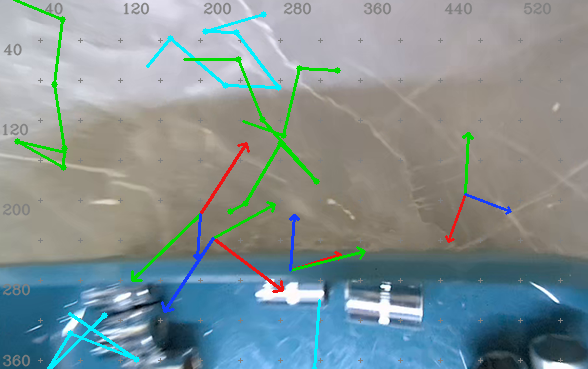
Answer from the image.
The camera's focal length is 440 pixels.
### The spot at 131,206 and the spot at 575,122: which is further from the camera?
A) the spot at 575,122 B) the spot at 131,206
B) the spot at 131,206

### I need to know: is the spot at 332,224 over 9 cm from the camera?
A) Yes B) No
A) Yes

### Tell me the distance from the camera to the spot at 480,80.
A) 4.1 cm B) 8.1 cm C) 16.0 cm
C) 16.0 cm

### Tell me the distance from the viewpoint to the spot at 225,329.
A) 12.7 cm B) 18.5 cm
B) 18.5 cm

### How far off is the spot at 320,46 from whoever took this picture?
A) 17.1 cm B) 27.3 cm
A) 17.1 cm

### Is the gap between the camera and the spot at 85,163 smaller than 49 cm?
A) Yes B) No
A) Yes

